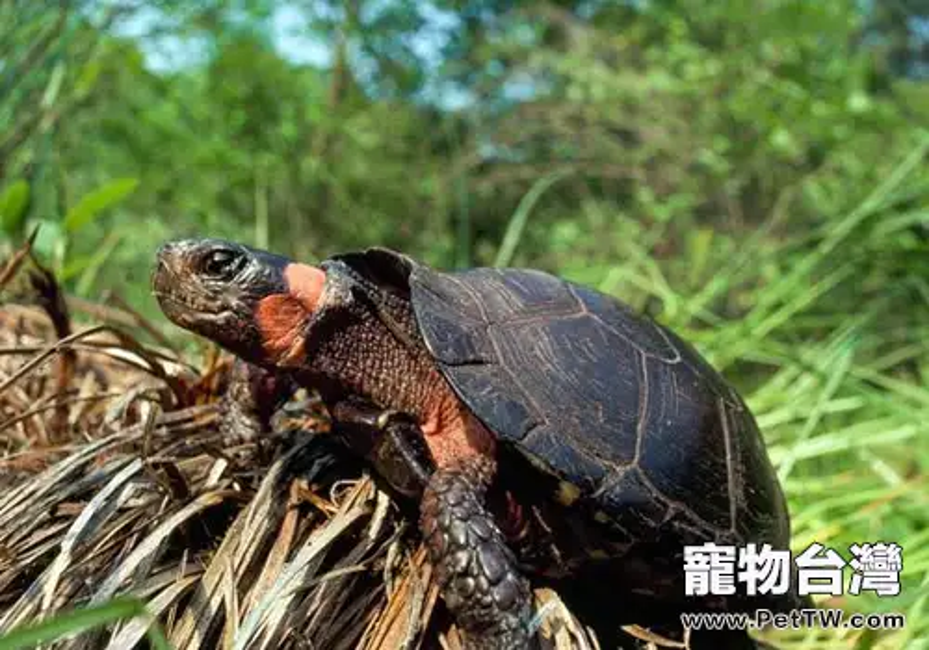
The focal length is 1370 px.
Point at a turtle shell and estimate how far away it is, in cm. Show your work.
Position in the image: (602, 403)
Endpoints: (409, 273), (788, 530)
Size in pixels = √((788 - 409)² + (530 - 273)²) = 458 px
Physical size ≈ 7.8 cm
Depth = focal length · physical size / size in pixels = 1370 · 7.8 / 458 = 23.3 cm
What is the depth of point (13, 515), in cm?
21.7
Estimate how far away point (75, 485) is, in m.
0.224
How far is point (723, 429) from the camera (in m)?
0.245
